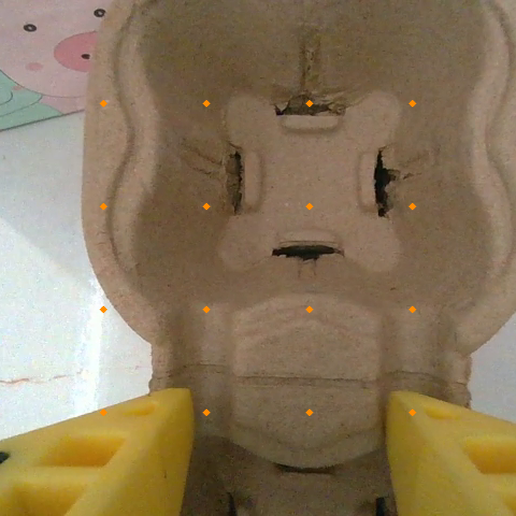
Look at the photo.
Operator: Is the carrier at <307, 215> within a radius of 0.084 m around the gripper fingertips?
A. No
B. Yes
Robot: B
